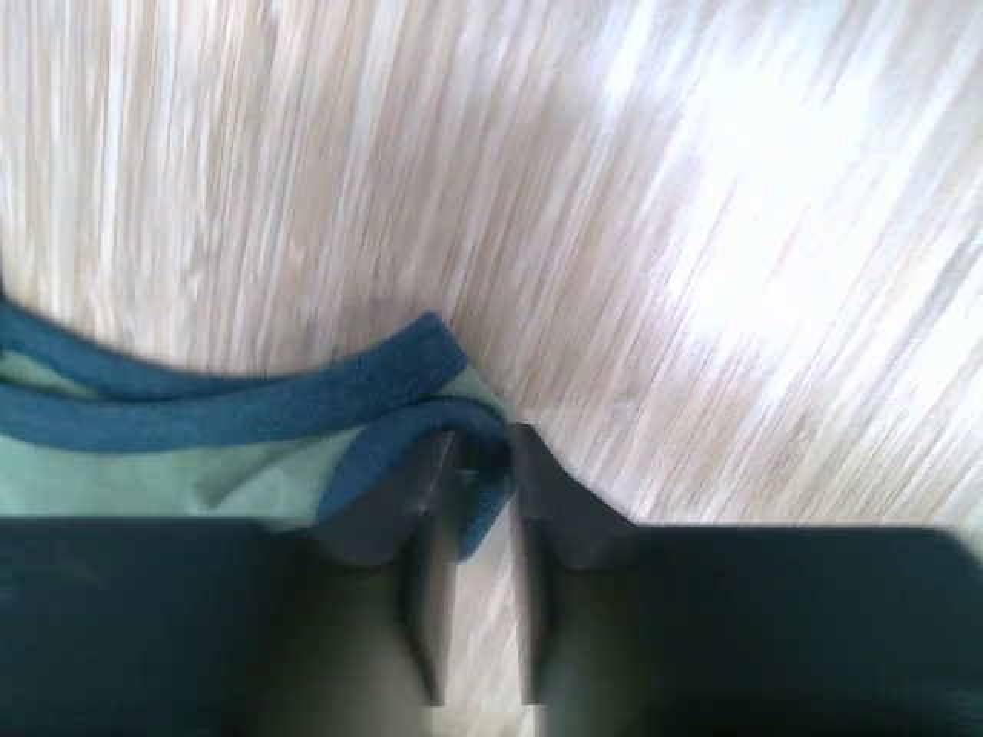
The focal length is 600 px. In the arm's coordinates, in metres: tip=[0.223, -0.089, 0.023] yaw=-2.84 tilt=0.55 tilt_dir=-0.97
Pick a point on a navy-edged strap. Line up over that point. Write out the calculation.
Navy-edged strap: at (390, 436)
Spot straight below the gripper: (487, 429)
Error right in the image ≈ -0.026 m
Error up in the image ≈ -0.005 m
Image right, in the arm's axes = (cos(yaw), sin(yaw)) = (cos(-2.84), sin(-2.84)) = (-0.955, -0.297)
Image up, in the arm's axes = (-sin(yaw), cos(yaw)) = (0.297, -0.955)
Move = error right × image right + error up × image up = -0.026 × (-0.955, -0.297) + (-0.005) × (0.297, -0.955) = (0.023, 0.012) m
Target = tip + move = (0.223, -0.089) + (0.023, 0.012) = (0.246, -0.077) m
Length of the move = √(0.023² + 0.012²) = 0.026 m
Lined up already (within 0.02 m)? 0.026 ≥ 0.02, so no
